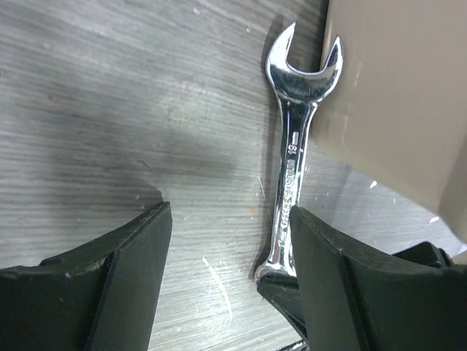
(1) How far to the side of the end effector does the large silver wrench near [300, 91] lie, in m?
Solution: Right 0.039 meters.
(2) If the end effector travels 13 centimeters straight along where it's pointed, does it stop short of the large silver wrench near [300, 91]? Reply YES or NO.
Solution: NO.
